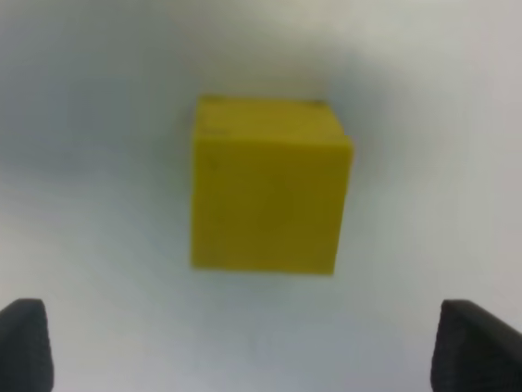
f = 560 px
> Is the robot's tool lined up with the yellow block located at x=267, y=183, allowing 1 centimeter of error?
No
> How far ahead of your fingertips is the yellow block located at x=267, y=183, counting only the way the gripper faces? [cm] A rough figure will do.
Something like 2 centimeters.
